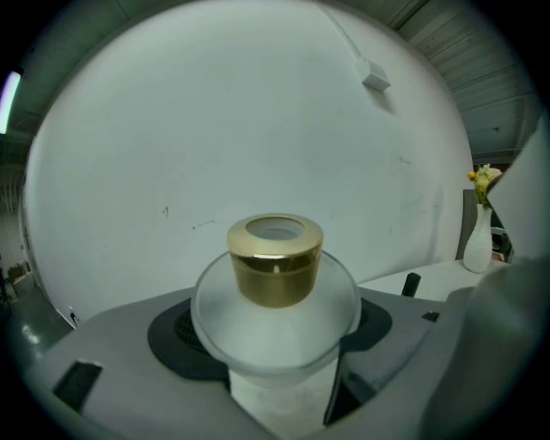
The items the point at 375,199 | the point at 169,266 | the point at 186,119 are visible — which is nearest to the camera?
the point at 186,119

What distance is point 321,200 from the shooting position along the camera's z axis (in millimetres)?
229

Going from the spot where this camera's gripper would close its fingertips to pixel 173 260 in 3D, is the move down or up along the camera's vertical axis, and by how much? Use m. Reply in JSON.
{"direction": "down", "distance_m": 0.024}

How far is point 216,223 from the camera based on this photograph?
206mm

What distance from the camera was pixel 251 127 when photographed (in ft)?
0.64

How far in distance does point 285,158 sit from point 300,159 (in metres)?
0.03

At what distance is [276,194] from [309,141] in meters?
0.12

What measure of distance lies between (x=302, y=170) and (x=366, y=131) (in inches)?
7.72

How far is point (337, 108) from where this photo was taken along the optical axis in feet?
0.69

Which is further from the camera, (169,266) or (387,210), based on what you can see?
(387,210)

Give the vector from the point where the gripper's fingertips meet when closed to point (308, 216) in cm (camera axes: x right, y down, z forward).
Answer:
(5.0, -5.9, 11.9)

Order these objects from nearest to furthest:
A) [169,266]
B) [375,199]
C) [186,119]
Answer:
[186,119] < [169,266] < [375,199]

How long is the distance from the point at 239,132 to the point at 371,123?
304mm

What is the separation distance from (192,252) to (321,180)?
269 millimetres

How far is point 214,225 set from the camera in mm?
206

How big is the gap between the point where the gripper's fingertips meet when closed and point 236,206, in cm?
14.3

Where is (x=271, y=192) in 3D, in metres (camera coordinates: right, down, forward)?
(-0.007, -0.046, 0.213)

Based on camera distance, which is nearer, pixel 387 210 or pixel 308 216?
pixel 308 216

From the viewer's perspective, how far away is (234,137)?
0.629ft

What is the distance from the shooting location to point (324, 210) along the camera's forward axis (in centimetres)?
23.2

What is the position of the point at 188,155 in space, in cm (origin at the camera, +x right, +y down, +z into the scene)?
(-14.8, -11.0, 18.4)

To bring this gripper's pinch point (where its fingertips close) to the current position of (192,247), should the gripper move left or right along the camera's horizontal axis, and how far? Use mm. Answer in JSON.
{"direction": "left", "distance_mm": 154}

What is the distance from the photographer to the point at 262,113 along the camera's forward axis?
19.2 cm

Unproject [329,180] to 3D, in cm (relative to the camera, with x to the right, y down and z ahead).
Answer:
(10.1, -7.3, 22.6)

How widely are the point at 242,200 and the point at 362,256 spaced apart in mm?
285

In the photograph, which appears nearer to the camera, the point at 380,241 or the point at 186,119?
the point at 186,119

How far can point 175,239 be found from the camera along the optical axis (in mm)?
198
